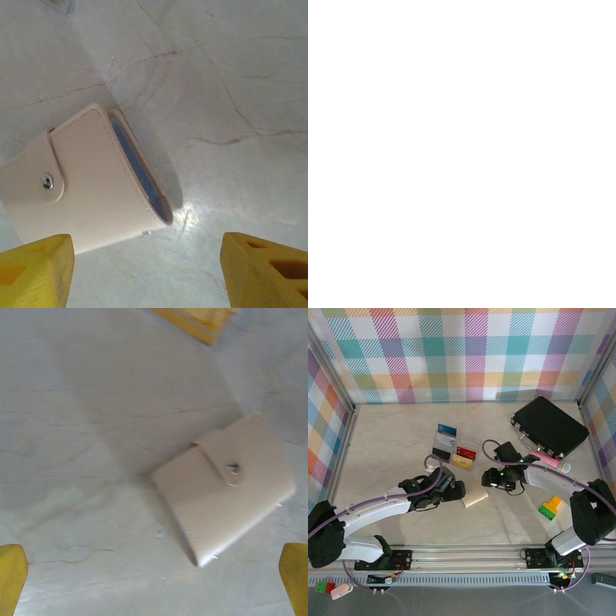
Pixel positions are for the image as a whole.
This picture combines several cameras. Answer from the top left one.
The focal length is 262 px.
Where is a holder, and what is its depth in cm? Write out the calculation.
Position in the image: (82, 195)
Opposite edges: (48, 130), (107, 244)
Size in pixels = sqrt((107 - 48)**2 + (244 - 130)**2) = 128 px
True size ~ 7.6 cm
Depth = focal length * true size / size in pixels = 262 * 7.6 / 128 = 15.6 cm
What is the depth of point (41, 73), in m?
0.17
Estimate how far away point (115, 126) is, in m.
0.15
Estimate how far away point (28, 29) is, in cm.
16.3
